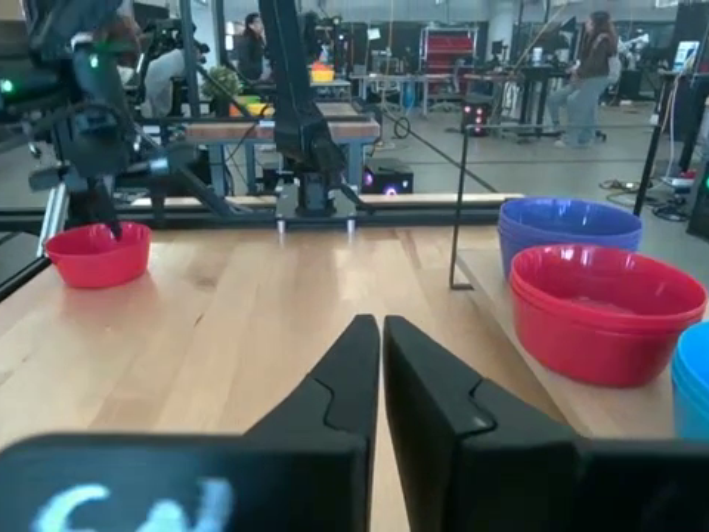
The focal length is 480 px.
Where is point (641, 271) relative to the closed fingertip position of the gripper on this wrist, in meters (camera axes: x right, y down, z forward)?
(0.218, -0.016, 0.273)

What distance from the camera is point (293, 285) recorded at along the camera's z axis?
626mm

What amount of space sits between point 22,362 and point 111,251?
182 mm

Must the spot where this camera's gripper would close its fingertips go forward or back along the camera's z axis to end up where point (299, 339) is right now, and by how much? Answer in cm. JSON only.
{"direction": "forward", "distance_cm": 39.3}

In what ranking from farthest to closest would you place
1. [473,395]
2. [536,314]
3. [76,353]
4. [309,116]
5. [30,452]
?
[309,116]
[76,353]
[536,314]
[473,395]
[30,452]

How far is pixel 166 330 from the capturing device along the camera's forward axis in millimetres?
526

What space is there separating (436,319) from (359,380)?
18.47 inches

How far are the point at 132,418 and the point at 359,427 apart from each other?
39.4 cm

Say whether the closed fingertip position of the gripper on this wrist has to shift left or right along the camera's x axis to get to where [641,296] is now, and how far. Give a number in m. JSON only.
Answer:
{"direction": "right", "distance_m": 0.218}

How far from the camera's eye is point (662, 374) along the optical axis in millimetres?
360

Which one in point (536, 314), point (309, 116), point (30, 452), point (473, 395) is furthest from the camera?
point (309, 116)

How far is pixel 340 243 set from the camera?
77.4 cm

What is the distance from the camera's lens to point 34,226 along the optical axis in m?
0.82

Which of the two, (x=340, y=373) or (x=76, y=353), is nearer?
(x=340, y=373)

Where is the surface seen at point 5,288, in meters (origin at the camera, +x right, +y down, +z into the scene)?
(-0.464, 0.030, 0.619)

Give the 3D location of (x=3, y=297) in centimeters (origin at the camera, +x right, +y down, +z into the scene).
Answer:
(-46.2, 4.2, 61.4)

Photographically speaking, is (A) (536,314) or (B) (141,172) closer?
(A) (536,314)

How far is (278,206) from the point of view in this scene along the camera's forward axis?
82.4 centimetres

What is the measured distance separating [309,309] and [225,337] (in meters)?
0.10

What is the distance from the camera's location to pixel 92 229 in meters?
0.67

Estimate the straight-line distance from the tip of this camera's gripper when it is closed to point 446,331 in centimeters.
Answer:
41.1

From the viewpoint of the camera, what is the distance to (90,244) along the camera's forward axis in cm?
67.0

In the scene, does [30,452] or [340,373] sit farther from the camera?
[340,373]

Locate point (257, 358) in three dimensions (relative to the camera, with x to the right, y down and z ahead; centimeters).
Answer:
(-9.6, 9.1, 47.1)

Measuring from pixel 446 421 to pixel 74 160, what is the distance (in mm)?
543

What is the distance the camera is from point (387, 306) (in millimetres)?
565

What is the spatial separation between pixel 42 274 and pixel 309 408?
77.1cm
